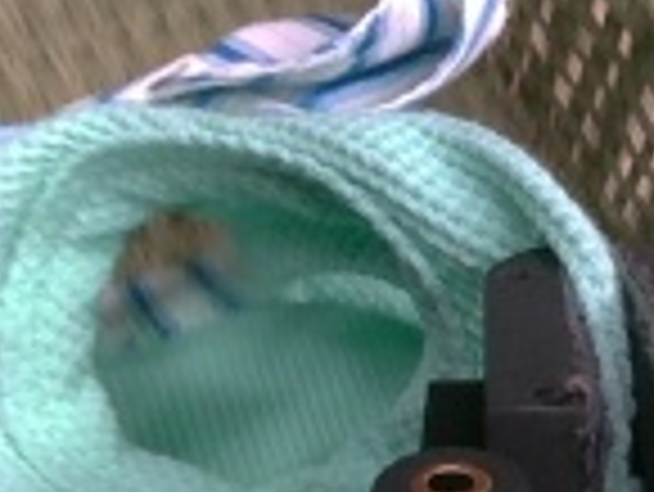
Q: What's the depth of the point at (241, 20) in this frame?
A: 0.249 m
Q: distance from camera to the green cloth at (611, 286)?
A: 0.101 m
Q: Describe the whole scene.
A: A mint green textured cloth is curled into a loop, forming an opening that fills most of the view. A white fabric with blue stripes lies behind it at the top, over a tan and brown woven-looking surface. A black part of the gripper is visible at the lower right, with a copper-coloured ring near the bottom edge.
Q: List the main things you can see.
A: Mint green cloth, striped cloth, woven surface, black gripper part
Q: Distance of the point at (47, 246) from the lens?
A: 0.156 m
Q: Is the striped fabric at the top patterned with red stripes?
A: No, its stripes are blue on a whitish background.
